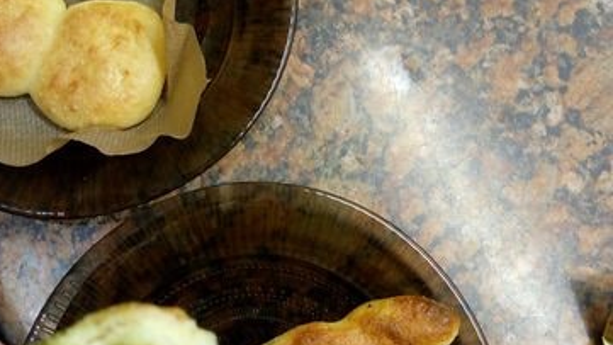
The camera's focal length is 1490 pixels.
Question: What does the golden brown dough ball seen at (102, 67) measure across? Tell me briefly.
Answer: Looks like 0.063 meters.

